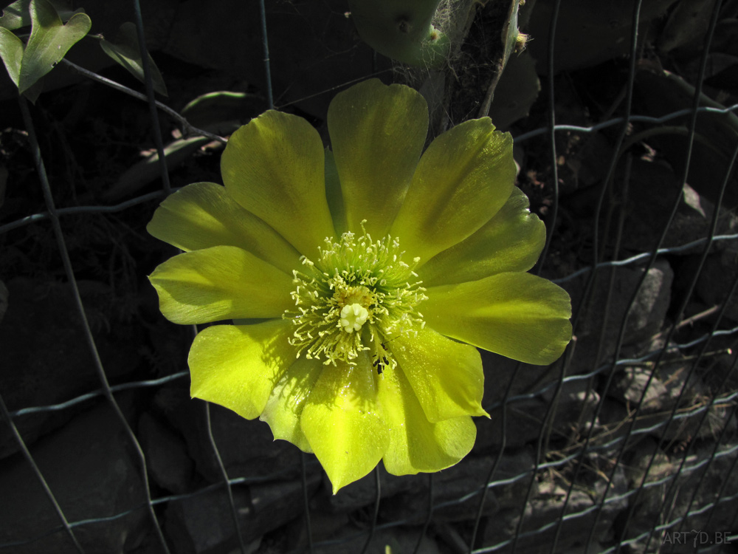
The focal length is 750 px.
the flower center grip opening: 1.1 inches
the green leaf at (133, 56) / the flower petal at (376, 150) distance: 2.0 inches
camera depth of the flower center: 5.9 inches
